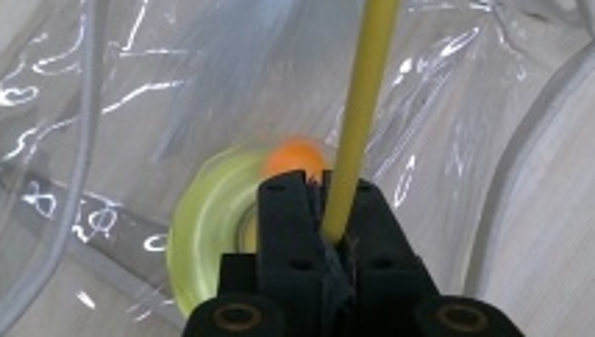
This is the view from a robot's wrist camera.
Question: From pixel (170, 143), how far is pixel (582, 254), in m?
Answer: 0.234 m.

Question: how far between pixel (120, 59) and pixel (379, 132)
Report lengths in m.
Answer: 0.145 m.

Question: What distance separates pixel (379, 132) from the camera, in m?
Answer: 0.333 m.

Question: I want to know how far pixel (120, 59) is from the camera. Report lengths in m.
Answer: 0.324 m.

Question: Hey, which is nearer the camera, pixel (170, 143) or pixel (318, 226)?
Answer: Pixel (318, 226).

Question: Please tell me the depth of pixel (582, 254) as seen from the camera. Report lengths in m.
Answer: 0.340 m.

